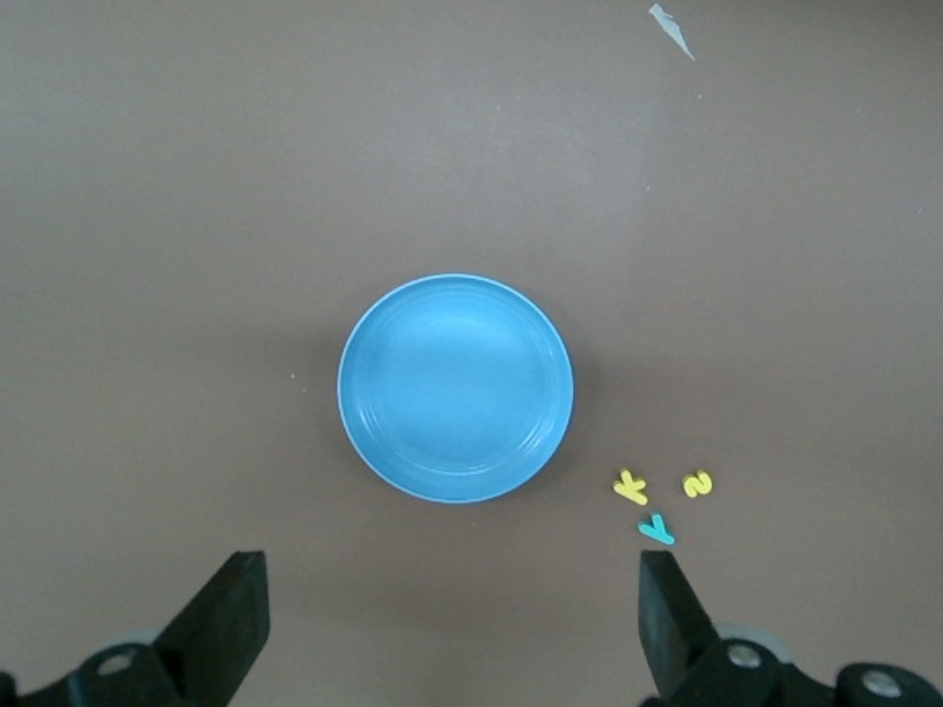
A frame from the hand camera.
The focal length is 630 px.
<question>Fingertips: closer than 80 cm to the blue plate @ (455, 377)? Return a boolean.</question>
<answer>True</answer>
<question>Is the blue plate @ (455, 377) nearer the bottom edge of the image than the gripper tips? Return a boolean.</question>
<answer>False</answer>
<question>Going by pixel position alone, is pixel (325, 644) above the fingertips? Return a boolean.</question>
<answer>False</answer>
